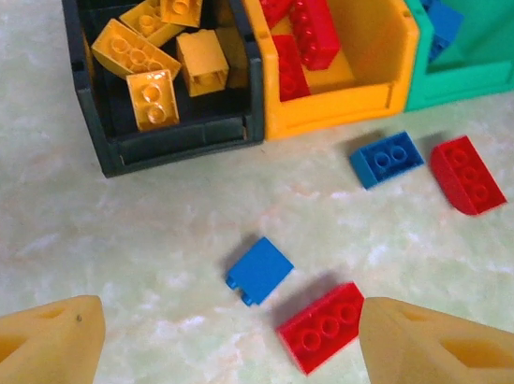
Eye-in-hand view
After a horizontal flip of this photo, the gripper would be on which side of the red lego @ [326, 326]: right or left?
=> right
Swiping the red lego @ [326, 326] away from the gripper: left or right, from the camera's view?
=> right
